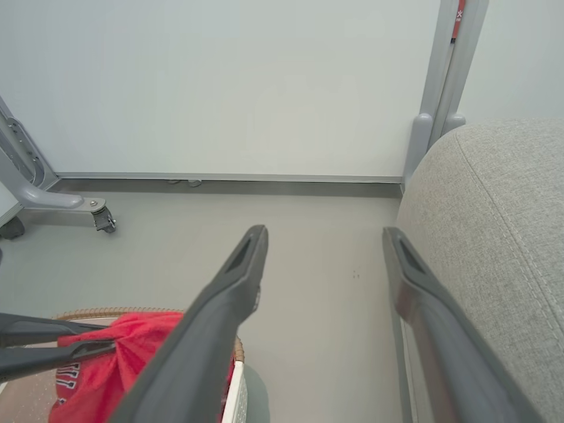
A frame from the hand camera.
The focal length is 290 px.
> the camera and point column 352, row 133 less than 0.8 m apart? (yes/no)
Yes.
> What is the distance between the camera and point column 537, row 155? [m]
0.235 m.
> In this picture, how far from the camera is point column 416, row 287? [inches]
3.0 in.
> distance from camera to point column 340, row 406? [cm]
40.5 cm.
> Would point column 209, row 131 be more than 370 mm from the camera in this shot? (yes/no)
Yes.
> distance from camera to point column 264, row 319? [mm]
523 mm.
